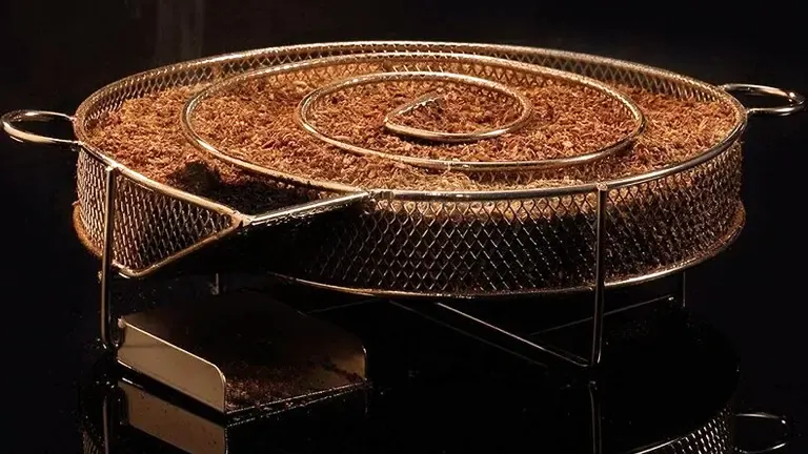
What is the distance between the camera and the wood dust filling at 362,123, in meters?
0.743 m

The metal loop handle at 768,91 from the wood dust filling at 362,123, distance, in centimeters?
12.6 cm

